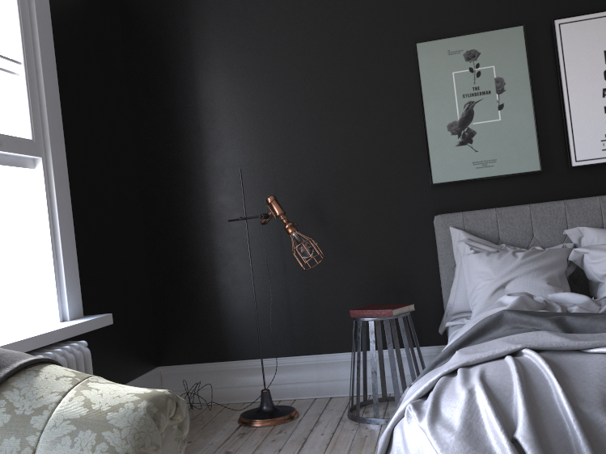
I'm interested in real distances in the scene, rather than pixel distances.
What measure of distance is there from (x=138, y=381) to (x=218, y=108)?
2.22 metres

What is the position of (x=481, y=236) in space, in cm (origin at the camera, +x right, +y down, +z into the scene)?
(127, 7, 517)

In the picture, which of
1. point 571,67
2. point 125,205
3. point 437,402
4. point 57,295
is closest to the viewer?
point 437,402

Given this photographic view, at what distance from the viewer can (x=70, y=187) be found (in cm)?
473

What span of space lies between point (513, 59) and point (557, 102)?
45 cm

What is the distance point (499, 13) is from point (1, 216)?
3.74 m

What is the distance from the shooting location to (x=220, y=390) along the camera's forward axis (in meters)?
5.68

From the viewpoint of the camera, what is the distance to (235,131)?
5670 mm

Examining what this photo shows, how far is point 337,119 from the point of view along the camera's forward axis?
5522mm

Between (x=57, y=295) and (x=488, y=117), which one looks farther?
(x=488, y=117)

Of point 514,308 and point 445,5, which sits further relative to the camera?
point 445,5

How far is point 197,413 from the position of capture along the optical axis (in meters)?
5.46

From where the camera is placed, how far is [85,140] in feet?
16.4

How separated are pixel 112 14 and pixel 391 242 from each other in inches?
113

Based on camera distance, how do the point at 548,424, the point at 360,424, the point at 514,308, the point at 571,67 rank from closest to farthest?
the point at 548,424, the point at 514,308, the point at 360,424, the point at 571,67

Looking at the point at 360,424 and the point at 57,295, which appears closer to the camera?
the point at 57,295

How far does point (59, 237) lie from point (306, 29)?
254 centimetres

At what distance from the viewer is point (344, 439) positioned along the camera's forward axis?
14.4 ft

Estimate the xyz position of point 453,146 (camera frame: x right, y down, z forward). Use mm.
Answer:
(1103, -591, 5316)

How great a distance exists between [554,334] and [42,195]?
2.92 metres

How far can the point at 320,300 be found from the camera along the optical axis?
18.3 feet

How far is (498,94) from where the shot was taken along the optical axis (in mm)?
5251

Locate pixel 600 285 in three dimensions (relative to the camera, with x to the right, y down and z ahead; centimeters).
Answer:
(190, 37, 467)
